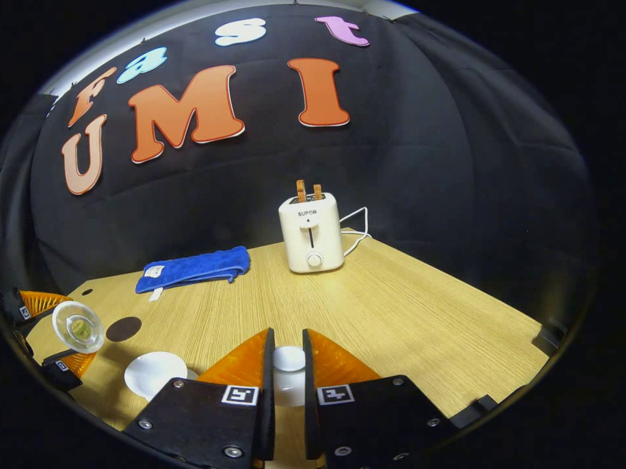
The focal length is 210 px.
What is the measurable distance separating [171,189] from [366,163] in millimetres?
630

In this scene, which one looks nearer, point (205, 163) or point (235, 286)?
point (235, 286)

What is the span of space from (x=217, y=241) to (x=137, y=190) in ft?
1.113

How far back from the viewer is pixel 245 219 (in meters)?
0.620

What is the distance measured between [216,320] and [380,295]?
0.908 feet

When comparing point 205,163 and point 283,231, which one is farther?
point 205,163

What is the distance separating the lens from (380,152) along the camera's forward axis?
644 mm

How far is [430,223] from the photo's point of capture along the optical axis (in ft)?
2.015

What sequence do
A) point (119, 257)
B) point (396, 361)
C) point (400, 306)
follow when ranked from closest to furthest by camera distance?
point (396, 361)
point (400, 306)
point (119, 257)

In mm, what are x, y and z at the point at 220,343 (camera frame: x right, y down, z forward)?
(-125, 176, 239)

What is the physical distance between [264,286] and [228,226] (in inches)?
11.73

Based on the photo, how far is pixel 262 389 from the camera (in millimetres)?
67

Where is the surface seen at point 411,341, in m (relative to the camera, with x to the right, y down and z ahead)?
(0.124, 0.143, 0.203)

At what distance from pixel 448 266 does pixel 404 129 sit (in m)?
0.527

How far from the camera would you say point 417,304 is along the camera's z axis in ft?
0.894

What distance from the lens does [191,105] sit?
0.435m

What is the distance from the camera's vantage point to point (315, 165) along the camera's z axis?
618mm

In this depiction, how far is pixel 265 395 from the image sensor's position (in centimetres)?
6.3

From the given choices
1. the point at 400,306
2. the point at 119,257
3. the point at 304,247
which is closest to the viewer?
the point at 400,306

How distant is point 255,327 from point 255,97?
0.665 m

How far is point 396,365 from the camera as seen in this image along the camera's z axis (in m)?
0.171

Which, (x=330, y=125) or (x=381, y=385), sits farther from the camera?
(x=330, y=125)

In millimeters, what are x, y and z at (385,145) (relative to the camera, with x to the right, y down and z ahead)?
(257, -340, 630)
